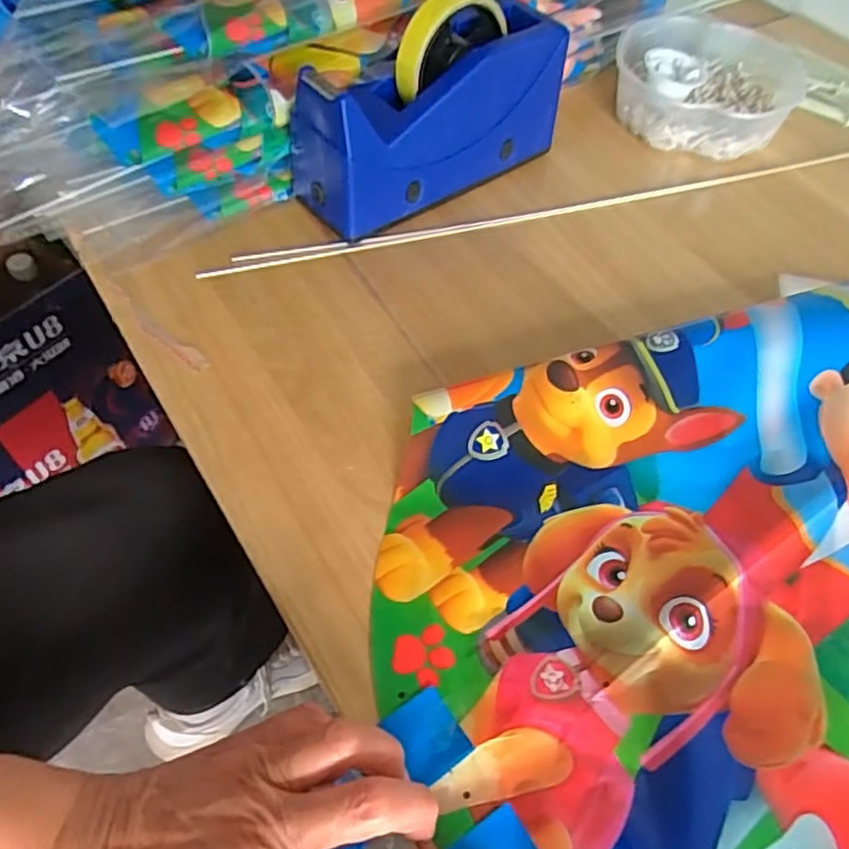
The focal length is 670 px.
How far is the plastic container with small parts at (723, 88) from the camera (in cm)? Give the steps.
Edges: (616, 86), (807, 86)
Actual size ~ 16.1 cm
Size in pixels = 807 - 616 = 191 px
Depth = focal length * actual size / size in pixels = 670 * 16.1 / 191 = 56.5 cm
